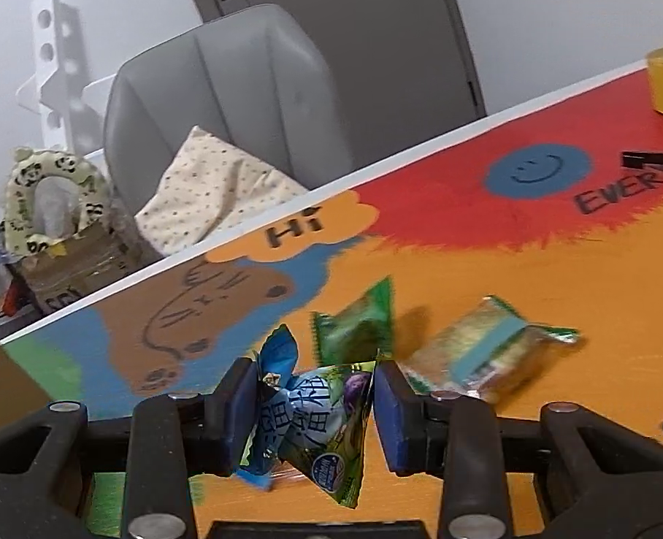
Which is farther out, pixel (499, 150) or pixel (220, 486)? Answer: Pixel (499, 150)
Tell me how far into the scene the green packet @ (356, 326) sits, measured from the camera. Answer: 307 mm
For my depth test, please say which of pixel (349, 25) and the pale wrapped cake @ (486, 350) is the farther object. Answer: Pixel (349, 25)
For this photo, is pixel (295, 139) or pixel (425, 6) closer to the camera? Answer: Pixel (295, 139)
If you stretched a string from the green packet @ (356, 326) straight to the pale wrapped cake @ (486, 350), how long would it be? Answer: 76 mm
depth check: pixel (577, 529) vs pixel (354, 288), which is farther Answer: Pixel (354, 288)
